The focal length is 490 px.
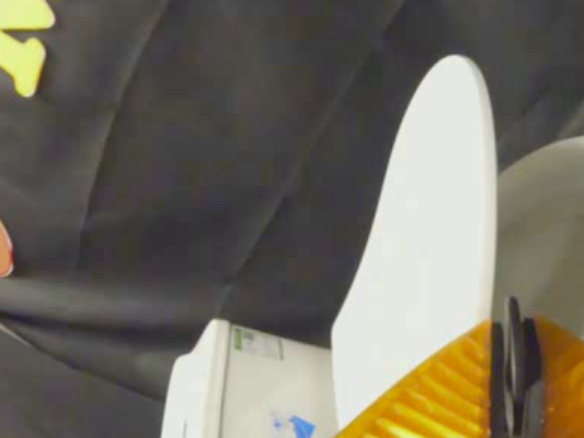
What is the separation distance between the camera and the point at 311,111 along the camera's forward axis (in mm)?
965

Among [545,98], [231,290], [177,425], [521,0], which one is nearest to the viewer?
[177,425]

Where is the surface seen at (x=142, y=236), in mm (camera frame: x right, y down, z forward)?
(-369, 61, 1129)

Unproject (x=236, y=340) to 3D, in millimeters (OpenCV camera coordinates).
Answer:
(-88, 182, 630)

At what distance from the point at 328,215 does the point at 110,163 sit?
51.6 centimetres

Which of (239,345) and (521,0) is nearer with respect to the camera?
(239,345)

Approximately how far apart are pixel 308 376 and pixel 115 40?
2.443ft

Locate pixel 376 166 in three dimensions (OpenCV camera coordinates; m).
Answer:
(0.185, -0.130, 1.044)

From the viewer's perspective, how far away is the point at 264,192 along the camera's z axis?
42.24 inches

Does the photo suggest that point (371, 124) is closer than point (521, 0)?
No

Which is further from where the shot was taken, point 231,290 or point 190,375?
point 231,290

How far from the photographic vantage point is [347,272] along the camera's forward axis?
1.219 meters

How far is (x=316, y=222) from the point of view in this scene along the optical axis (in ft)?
3.694

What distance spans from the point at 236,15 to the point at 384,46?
12.02 inches

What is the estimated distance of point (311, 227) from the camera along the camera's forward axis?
3.717ft

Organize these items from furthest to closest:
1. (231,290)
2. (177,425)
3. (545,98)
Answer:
(231,290) > (545,98) > (177,425)

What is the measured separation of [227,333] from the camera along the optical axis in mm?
638

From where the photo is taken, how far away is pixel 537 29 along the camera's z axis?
0.814 m

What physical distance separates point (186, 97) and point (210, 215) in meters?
0.303

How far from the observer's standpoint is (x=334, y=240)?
3.806 ft

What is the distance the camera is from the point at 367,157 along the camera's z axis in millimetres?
1031

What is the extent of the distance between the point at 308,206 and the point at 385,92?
13.17 inches

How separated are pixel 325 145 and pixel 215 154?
238mm
